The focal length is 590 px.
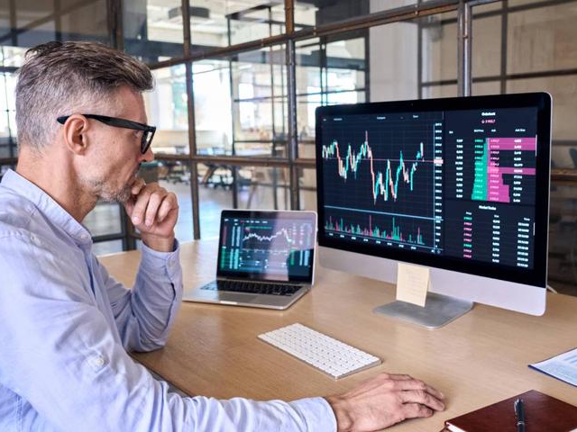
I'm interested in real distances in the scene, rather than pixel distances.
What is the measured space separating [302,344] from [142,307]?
380mm

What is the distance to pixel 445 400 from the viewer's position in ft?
3.35

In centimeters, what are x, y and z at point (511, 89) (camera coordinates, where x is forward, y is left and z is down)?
(239, -90, -51)

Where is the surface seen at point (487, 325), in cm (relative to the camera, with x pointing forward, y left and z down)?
(137, -46, 25)

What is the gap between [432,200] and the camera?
1383 mm

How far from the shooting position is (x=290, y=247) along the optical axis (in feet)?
5.75

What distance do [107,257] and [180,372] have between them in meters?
1.13

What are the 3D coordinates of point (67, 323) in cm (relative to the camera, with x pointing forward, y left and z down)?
(83, 31, 15)

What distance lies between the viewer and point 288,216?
1.76 metres

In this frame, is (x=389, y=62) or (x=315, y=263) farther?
(x=389, y=62)

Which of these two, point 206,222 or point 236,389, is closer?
point 236,389

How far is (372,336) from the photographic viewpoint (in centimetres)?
134

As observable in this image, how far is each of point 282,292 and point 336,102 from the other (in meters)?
1.11

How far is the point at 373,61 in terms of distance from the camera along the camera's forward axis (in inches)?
89.8

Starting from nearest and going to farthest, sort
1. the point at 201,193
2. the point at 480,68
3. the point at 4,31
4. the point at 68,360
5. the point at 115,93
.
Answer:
the point at 68,360 < the point at 115,93 < the point at 480,68 < the point at 201,193 < the point at 4,31

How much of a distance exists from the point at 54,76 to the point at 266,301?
2.68 ft

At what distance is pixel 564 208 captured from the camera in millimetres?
2235

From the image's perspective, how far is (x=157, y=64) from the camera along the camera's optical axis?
3438 mm

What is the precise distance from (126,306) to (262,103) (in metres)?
1.60

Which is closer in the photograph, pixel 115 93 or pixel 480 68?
pixel 115 93

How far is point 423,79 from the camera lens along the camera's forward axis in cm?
249

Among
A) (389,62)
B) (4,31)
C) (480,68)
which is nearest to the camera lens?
(480,68)

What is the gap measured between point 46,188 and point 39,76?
0.62 feet
